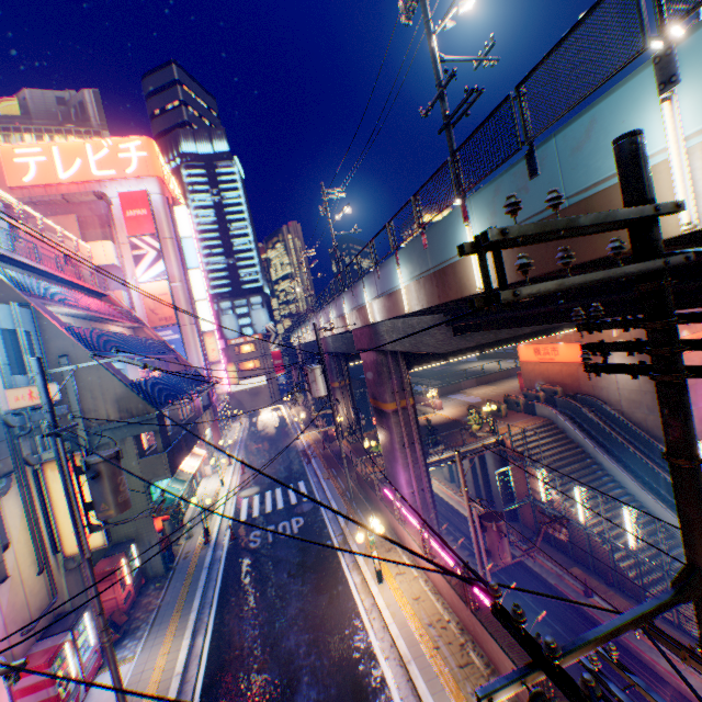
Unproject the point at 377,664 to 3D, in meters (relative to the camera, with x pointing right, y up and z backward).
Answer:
(0.75, -8.72, -9.77)

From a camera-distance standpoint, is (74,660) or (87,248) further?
(87,248)

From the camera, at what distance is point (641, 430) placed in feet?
75.8

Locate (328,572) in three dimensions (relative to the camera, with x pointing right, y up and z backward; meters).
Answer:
(-0.90, -8.89, -14.12)

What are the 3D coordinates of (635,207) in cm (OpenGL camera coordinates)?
(217, 109, -268)

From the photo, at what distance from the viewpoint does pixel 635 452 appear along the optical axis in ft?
70.8

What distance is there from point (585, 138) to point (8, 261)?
26.3 meters

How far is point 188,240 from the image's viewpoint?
124 feet

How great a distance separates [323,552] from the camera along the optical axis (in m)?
15.5

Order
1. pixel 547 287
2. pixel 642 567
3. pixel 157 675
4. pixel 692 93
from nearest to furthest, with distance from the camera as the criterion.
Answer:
pixel 547 287, pixel 692 93, pixel 157 675, pixel 642 567

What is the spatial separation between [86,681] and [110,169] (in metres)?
42.5

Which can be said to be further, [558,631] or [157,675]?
[558,631]

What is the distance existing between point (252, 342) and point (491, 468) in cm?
4738

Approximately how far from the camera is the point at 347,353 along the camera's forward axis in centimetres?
3275

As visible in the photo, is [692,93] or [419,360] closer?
[692,93]

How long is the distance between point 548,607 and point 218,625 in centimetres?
1681

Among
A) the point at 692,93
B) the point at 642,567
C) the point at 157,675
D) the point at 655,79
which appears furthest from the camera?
the point at 642,567

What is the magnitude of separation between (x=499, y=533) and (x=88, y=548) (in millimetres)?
12902

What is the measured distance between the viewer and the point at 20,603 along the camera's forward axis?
10023mm

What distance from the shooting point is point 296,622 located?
11.9 metres

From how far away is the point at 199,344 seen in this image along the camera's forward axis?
121 feet

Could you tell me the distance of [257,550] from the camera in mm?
16812

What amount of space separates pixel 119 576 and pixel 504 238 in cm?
1788
